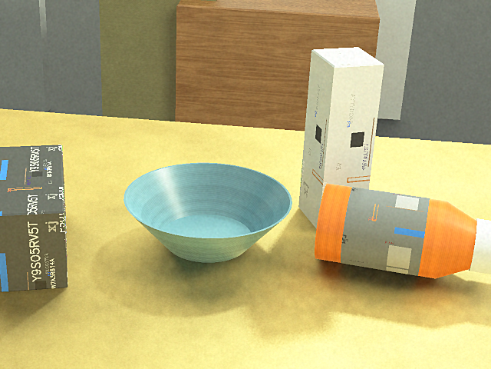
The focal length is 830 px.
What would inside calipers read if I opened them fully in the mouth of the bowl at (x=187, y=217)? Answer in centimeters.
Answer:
9.8 centimetres
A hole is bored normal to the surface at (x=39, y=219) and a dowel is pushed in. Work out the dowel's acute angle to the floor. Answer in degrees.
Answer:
0°
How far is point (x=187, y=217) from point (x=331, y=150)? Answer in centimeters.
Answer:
10.0 centimetres
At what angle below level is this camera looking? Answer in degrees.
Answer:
26°
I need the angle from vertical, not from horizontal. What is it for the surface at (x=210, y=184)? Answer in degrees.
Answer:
39°
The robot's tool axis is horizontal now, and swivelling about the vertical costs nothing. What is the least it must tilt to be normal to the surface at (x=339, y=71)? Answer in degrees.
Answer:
0°
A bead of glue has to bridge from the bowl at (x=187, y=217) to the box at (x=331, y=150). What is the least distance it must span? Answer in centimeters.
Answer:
2.1 centimetres
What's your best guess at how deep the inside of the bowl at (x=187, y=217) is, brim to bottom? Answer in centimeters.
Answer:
2.6 centimetres
